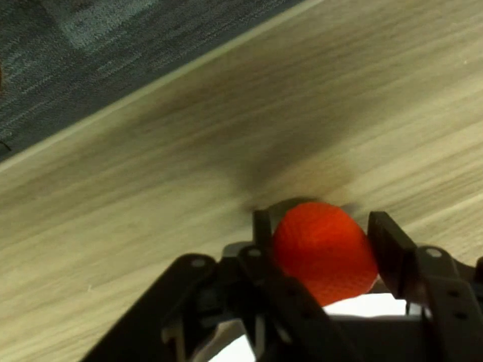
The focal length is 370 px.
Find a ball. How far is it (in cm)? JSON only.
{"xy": [326, 251], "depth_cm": 14.9}
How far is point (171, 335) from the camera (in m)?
0.092
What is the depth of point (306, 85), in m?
0.155
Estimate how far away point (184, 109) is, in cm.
15.3
